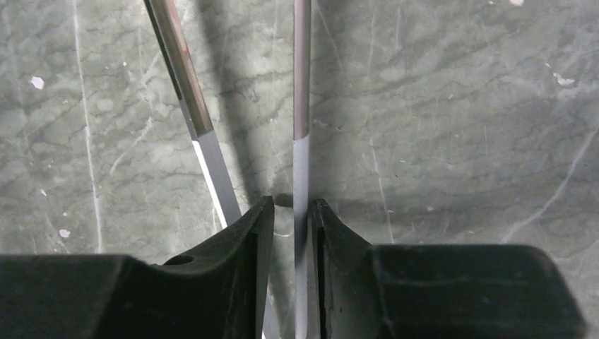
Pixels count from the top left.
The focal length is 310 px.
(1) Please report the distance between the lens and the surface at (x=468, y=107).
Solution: 12.4 centimetres
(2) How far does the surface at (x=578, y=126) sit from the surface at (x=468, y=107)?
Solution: 4.2 centimetres
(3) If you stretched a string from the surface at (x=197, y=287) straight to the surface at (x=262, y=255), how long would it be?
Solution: 7.0 centimetres
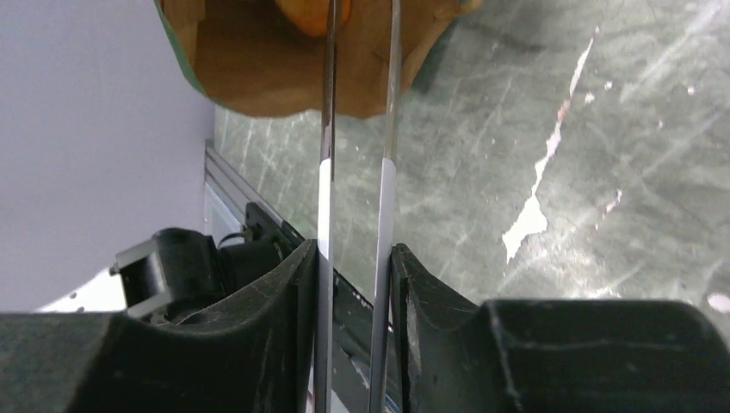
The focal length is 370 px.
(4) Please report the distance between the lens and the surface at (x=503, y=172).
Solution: 20.5 centimetres
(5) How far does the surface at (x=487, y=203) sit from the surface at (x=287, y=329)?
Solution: 15.3 centimetres
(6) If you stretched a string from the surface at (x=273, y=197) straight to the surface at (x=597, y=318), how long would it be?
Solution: 42.8 centimetres
